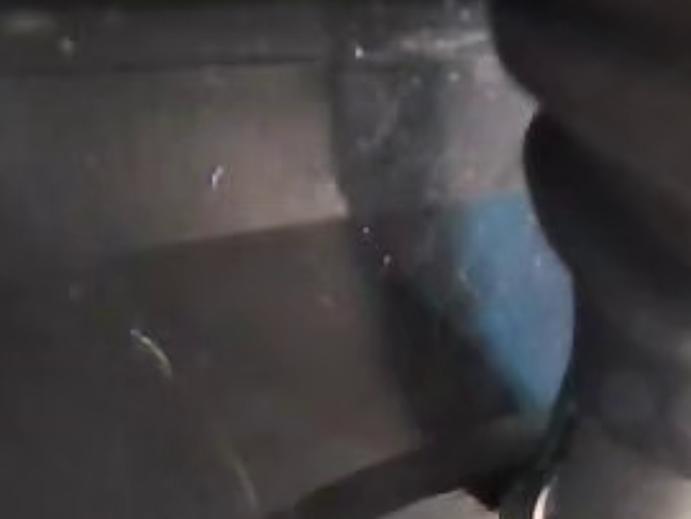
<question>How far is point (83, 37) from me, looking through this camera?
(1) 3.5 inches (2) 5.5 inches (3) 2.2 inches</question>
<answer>1</answer>
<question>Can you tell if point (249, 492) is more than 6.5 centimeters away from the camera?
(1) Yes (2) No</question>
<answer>1</answer>
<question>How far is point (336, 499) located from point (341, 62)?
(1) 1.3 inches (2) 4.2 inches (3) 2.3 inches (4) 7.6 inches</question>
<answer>3</answer>
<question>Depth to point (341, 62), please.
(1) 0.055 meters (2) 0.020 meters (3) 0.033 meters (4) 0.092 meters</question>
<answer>4</answer>
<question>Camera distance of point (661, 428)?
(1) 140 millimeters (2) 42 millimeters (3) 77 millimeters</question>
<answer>3</answer>
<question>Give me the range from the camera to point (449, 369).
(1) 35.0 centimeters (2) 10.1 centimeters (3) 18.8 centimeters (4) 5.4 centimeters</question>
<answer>2</answer>
